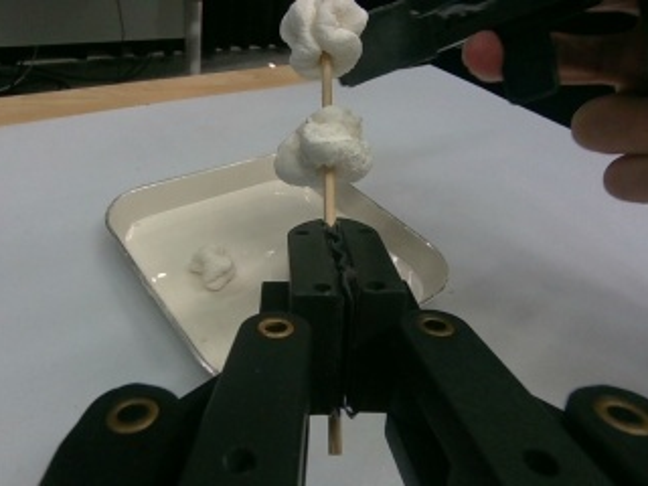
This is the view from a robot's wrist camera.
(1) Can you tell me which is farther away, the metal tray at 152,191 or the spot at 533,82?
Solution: the metal tray at 152,191
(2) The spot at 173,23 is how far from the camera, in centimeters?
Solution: approx. 159.6 cm
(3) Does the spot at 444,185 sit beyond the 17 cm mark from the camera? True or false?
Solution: true
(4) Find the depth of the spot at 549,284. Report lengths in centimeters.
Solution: approx. 28.6 cm
